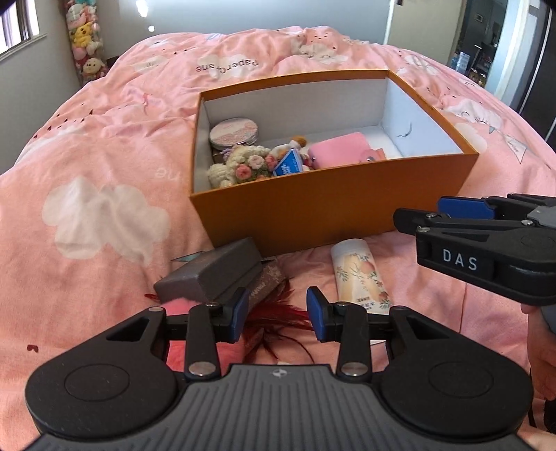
what depth is the pink duvet @ (97,194) at
(Unit: metres)
It's about 0.233 metres away.
What's the depth to the orange box @ (334,208) (metres)?
It's about 0.244 metres away.
The spot at pixel (287,283) closer than the grey case @ (212,274)? Return a boolean.
False
How far do you reckon the spot at pixel (466,92) is from the floral tube @ (360,276) (metres)?
Roughly 0.923 metres in a straight line.
Could you work out the distance between the grey case @ (212,274) and the pink duvet @ (97,194) (metres)?
Approximately 0.169 metres.
How far off is the blue box @ (288,165) from whoever took this picture (metres)?
I'd say 0.269 metres.
